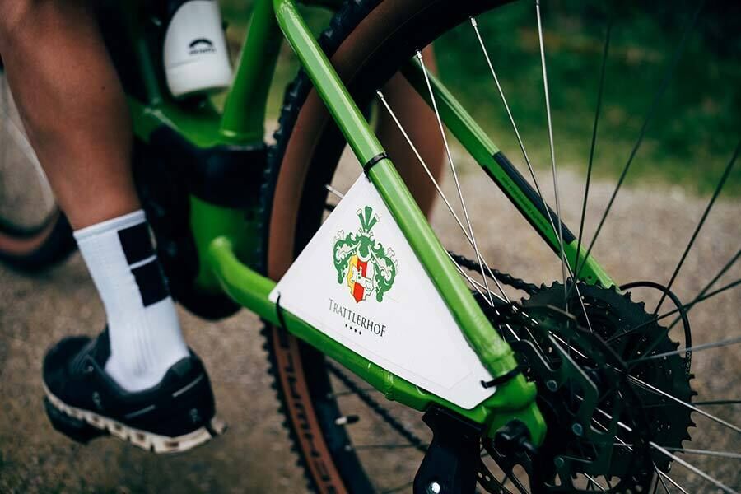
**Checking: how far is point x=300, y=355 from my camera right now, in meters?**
1.155 m

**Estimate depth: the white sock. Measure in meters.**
1.130 m

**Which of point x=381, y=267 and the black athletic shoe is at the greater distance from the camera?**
The black athletic shoe

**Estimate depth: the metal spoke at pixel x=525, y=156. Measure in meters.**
0.994 m

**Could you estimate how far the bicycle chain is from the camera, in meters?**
1.068 m

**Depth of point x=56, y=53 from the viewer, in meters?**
1.069 m

